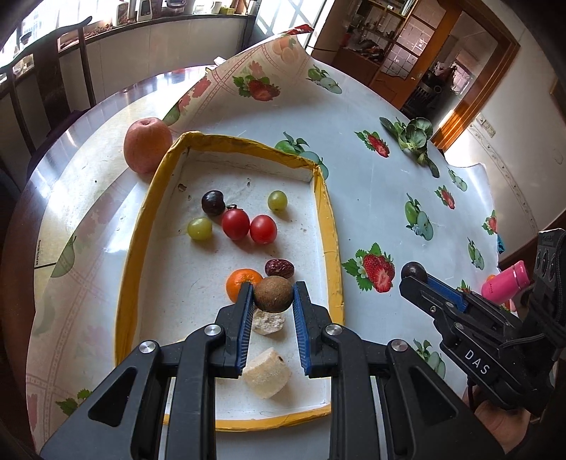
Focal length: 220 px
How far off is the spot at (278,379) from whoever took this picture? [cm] 14.2 cm from the camera.
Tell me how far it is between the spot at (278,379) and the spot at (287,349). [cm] Somewhere around 4.5 cm.
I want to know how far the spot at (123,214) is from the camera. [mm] Somewhere near 210 mm.
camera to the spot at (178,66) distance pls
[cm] Around 97.2 cm.
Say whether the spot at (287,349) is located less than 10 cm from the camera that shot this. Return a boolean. False
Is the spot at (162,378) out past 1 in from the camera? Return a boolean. True
